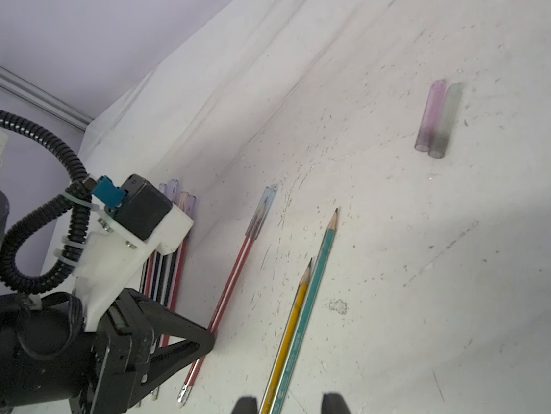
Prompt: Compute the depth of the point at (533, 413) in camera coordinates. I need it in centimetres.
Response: 14.2 centimetres

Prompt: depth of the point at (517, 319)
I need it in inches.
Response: 6.2 inches

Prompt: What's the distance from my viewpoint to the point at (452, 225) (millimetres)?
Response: 193 millimetres

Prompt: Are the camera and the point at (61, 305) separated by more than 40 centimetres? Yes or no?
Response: No

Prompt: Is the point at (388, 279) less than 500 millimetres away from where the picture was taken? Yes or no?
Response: Yes

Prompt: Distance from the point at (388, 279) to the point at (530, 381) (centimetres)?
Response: 8.3 centimetres

